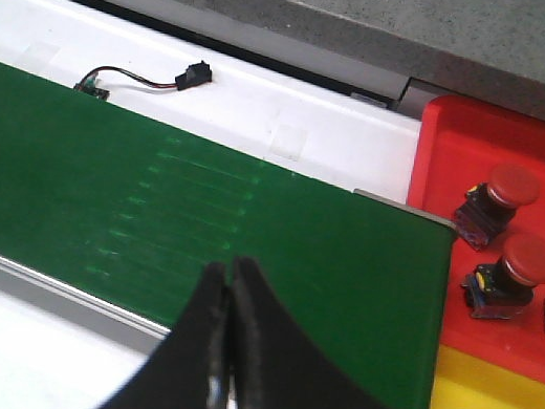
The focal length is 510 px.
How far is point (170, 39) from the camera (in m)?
0.578
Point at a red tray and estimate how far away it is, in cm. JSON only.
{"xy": [467, 135], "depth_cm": 51.7}
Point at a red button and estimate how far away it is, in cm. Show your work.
Location: (530, 258)
Edge pixels: (532, 235), (532, 285)
Apparent span = 285 - 235 = 50 px
Physical span: about 3.6 cm
Distance from the camera = focal length * physical span / apparent span = 510 * 3.6 / 50 = 36.7 cm
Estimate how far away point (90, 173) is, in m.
0.378
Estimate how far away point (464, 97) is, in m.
0.503
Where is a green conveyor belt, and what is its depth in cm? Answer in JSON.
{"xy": [97, 195], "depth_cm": 36.8}
